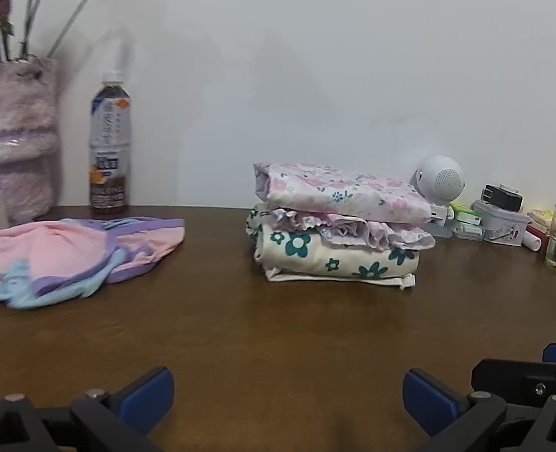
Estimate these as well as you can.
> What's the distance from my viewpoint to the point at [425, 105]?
60.1 cm
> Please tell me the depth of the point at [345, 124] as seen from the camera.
60.2 cm
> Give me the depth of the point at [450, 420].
9.0 cm
